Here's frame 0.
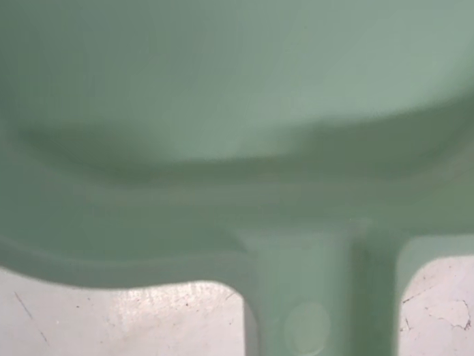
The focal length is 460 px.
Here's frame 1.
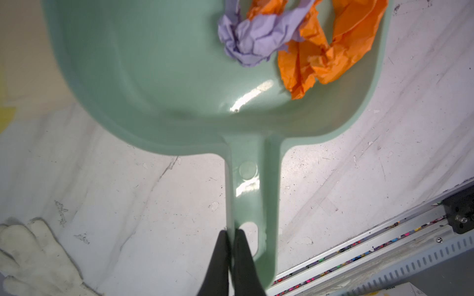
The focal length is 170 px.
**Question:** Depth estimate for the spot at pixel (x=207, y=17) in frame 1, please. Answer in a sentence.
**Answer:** The depth is 3.3 inches.

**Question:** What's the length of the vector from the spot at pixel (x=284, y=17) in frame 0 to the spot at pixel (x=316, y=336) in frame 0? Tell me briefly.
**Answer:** Estimated: 2.3 inches.

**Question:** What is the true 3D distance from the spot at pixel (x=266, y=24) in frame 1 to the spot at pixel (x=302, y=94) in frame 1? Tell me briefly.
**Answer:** roughly 1.6 inches

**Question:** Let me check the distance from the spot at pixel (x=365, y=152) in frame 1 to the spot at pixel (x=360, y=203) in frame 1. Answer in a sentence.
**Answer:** I get 3.4 inches.

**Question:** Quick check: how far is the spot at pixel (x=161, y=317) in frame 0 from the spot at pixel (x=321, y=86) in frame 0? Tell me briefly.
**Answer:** Approximately 6.2 inches.

